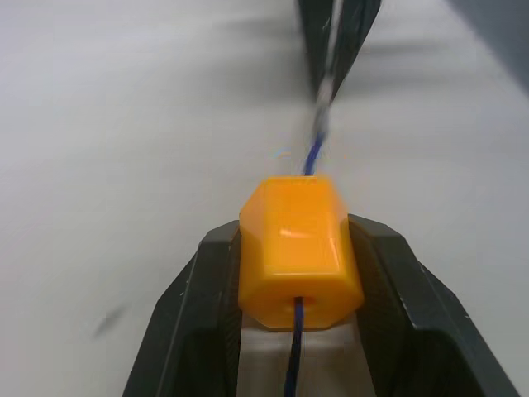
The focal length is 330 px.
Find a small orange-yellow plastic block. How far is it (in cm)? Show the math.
Pixel: (296, 252)
Edges: (241, 252), (352, 252)
Size in pixels = 352 - 241 = 111 px
Physical size ≈ 2.8 cm
Distance = focal length * physical size / size in pixels = 330 * 2.8 / 111 = 8.3 cm
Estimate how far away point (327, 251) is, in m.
0.08
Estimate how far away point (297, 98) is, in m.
0.15
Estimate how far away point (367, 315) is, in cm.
7.6
